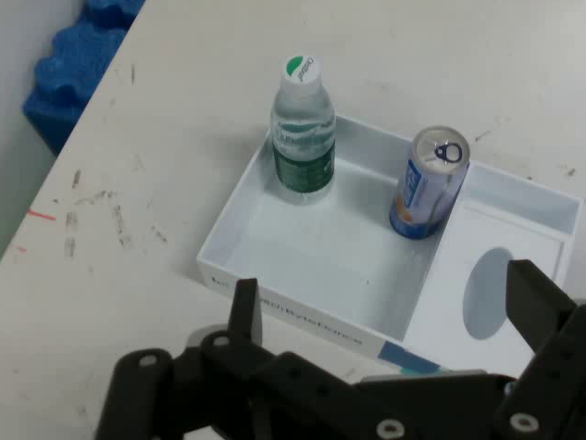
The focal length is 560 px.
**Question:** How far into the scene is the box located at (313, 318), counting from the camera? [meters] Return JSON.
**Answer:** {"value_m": 0.500}

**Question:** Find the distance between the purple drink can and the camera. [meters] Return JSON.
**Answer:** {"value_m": 0.480}

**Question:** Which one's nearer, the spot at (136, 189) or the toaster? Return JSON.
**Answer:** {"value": null}

